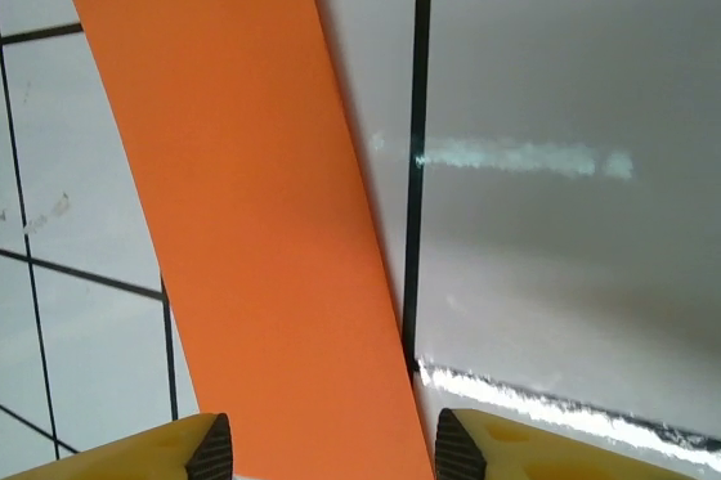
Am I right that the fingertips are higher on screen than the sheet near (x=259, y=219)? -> Nope.
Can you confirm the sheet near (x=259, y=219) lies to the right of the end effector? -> Nope.
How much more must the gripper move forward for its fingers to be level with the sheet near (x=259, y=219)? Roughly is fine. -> 8 cm along the approach axis.
